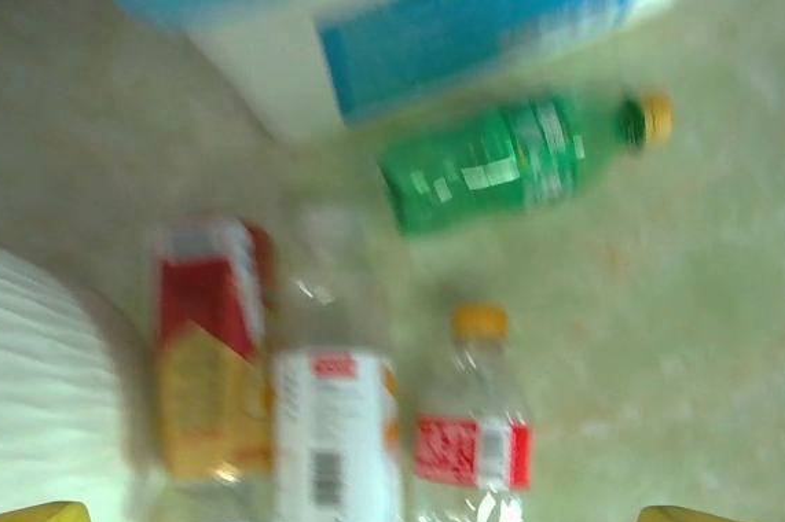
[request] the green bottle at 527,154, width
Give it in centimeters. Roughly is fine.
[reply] 6
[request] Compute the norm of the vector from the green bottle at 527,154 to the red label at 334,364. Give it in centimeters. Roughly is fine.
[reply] 15
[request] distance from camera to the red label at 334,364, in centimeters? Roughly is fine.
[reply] 27
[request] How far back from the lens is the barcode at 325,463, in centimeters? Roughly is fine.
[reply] 26
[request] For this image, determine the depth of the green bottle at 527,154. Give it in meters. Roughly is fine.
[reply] 0.28
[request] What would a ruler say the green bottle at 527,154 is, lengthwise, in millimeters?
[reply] 160
